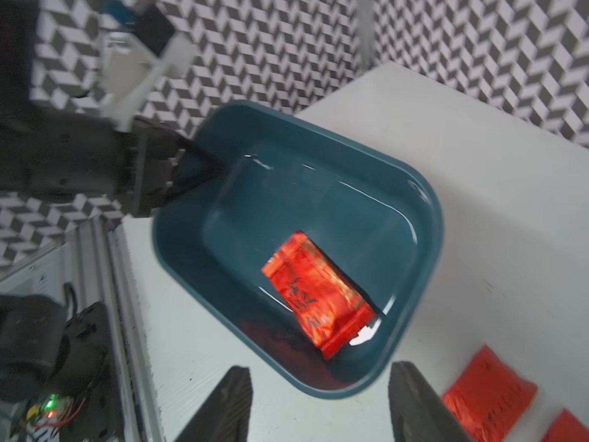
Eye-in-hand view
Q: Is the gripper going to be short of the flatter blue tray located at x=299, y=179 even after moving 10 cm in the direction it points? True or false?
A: true
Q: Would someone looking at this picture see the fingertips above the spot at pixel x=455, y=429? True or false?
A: true
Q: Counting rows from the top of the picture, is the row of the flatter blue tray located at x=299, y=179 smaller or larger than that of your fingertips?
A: smaller
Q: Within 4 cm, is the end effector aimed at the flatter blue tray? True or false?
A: true
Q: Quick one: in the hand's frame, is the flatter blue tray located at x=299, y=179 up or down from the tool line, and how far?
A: down: 2.1 cm
